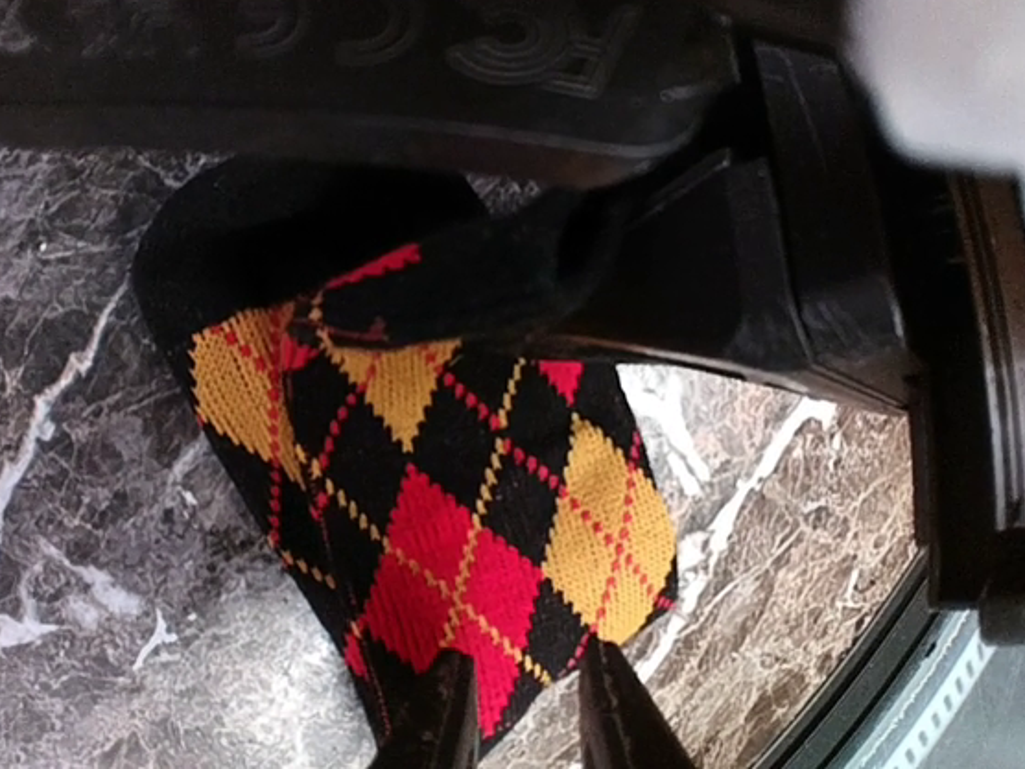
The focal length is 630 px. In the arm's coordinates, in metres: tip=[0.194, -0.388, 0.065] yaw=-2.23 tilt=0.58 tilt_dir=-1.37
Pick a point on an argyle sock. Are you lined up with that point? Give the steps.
Argyle sock: at (448, 487)
Spot straight below the gripper: (469, 598)
Error right in the image ≈ -0.001 m
Error up in the image ≈ 0.023 m
Image right, in the arm's axes = (cos(yaw), sin(yaw)) = (cos(-2.23), sin(-2.23)) = (-0.612, -0.790)
Image up, in the arm's axes = (-sin(yaw), cos(yaw)) = (0.790, -0.612)
Move = error right * image right + error up * image up = -0.001 * (-0.612, -0.790) + 0.023 * (0.790, -0.612) = (0.019, -0.013) m
Target = tip + move = (0.194, -0.388) + (0.019, -0.013) = (0.213, -0.401) m
Distance to move = sqrt(0.019^2 + (-0.013)^2) = 0.023 m
Lined up (within 0.02 m)? 0.023 >= 0.02, so no
